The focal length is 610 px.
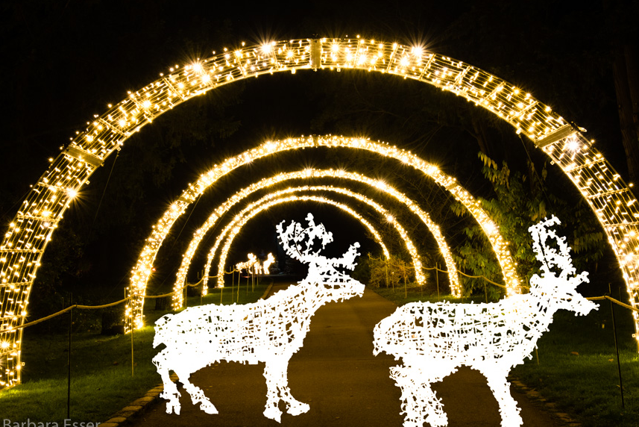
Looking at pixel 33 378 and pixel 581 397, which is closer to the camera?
pixel 581 397

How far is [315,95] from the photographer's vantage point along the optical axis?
2392 centimetres

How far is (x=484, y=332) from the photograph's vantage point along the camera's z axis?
588 centimetres

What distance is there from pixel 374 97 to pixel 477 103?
1313 cm

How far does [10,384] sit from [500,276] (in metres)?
13.3

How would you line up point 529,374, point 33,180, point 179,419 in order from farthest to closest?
point 33,180 → point 529,374 → point 179,419

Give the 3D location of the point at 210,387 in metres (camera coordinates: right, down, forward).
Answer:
(-1.43, 2.29, 8.07)

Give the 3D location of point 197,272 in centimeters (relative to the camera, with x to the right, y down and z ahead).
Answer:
(-670, 321, 3370)

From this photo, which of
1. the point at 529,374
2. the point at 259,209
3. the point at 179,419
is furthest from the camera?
the point at 259,209

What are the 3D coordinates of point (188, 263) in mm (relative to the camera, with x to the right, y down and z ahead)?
(-4635, 1752, 21729)

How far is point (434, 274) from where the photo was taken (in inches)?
1001

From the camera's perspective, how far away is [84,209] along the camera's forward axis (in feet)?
54.4

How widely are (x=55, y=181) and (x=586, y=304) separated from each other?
7110mm

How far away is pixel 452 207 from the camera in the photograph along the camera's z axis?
57.5 ft

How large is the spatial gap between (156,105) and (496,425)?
6.39 meters

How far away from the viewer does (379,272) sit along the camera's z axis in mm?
32190

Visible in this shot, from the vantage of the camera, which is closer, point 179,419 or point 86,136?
point 179,419

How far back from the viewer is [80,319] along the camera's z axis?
16.1 meters

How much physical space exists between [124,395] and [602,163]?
722cm

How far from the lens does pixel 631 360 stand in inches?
344

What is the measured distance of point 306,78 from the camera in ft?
78.2

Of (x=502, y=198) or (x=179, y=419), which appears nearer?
(x=179, y=419)

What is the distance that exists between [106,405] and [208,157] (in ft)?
63.7
